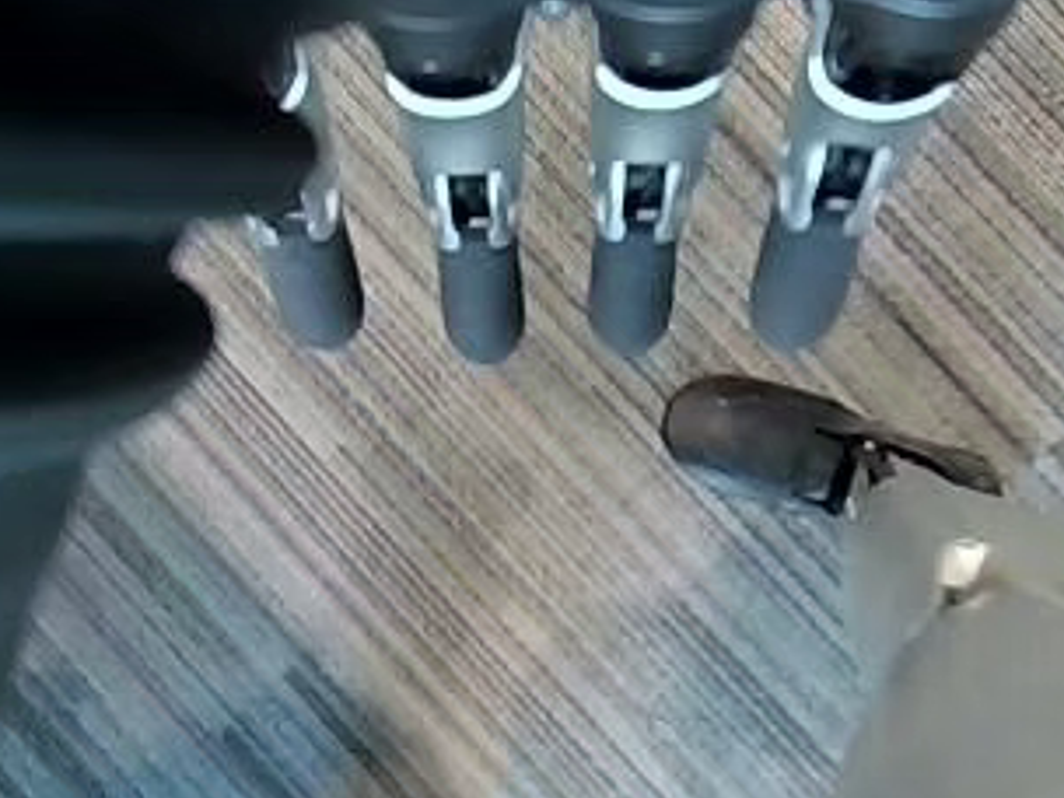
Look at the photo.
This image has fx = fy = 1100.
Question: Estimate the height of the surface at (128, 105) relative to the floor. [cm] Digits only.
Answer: 62.6

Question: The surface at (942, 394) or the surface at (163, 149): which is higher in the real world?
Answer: surface at (163, 149)

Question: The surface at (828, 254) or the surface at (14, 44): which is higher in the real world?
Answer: surface at (14, 44)

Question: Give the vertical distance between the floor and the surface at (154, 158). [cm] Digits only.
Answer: 62.4

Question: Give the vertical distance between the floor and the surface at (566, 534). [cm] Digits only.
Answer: 0.0

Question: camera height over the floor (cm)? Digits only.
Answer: 68.5

